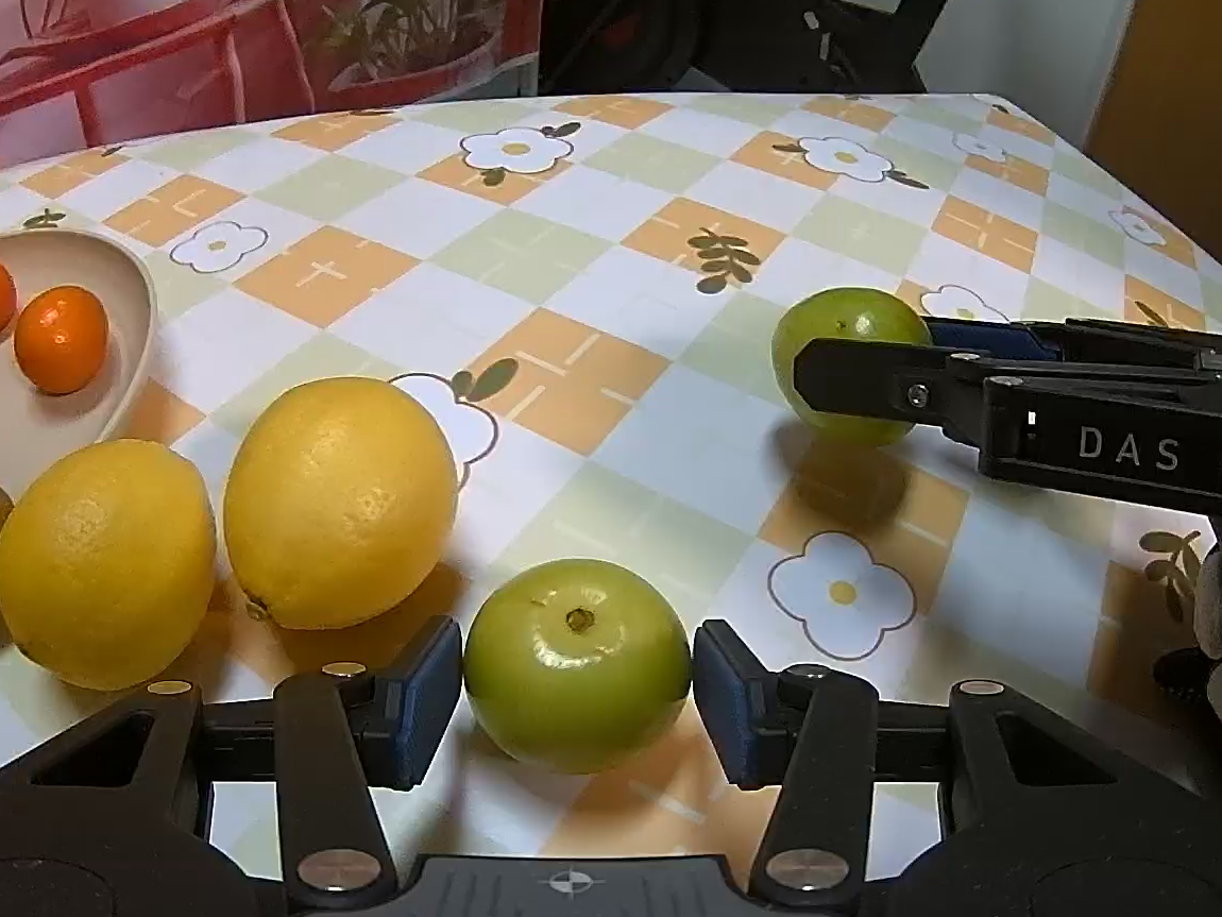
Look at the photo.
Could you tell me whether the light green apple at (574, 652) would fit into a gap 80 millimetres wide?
Yes.
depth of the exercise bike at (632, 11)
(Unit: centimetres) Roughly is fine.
121 centimetres.
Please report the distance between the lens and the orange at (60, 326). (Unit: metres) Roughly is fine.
0.22 metres.
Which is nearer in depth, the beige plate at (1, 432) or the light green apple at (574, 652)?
The light green apple.
